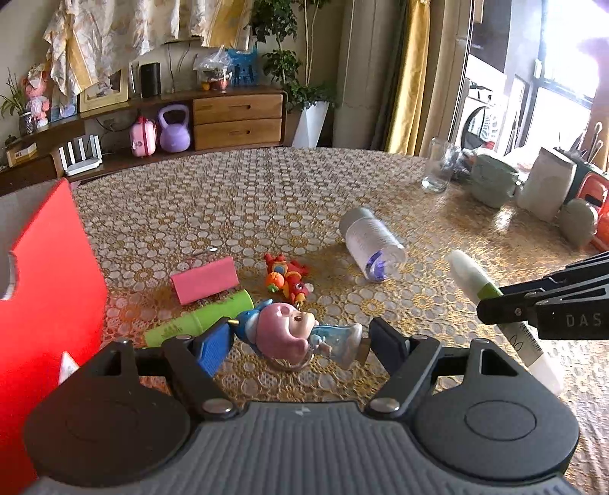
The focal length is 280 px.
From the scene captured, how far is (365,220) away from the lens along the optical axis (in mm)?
254

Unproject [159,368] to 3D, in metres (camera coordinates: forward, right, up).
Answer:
(0.085, -0.050, -0.040)

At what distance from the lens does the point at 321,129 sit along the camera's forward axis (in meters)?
1.84

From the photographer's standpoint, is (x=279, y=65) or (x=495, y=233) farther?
(x=279, y=65)

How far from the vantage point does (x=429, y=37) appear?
3.896 feet

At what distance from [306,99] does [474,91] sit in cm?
119.0

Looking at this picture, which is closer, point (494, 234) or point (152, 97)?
point (494, 234)

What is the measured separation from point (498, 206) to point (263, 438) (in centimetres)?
51.6

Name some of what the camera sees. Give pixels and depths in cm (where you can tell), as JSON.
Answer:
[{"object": "pig doll", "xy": [283, 333], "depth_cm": 13.5}, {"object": "red box", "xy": [41, 285]}]

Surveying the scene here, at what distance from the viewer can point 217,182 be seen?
380mm

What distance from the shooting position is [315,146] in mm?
1762

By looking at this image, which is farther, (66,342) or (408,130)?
(408,130)

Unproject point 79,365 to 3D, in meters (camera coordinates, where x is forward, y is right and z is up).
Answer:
(0.125, -0.136, -0.069)

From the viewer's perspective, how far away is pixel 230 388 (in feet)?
0.52

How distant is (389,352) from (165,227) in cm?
26.5

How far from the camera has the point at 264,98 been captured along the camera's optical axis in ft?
4.55

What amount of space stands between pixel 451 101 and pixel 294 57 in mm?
987

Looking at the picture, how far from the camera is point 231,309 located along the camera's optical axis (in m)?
0.18
